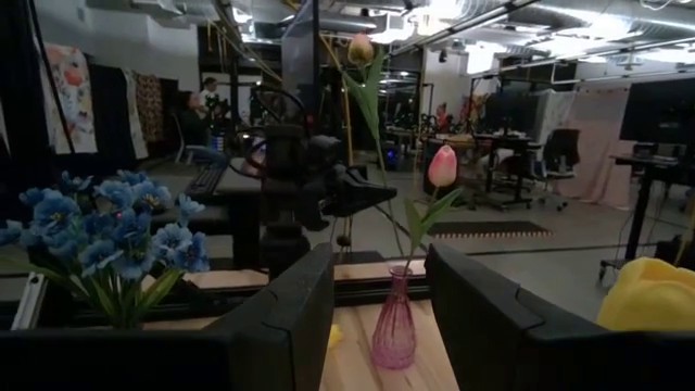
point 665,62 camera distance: 4.81 m.
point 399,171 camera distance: 5.93 m.
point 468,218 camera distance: 4.05 m.
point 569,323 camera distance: 0.06 m.
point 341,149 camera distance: 0.54 m.
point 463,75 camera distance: 5.55 m.
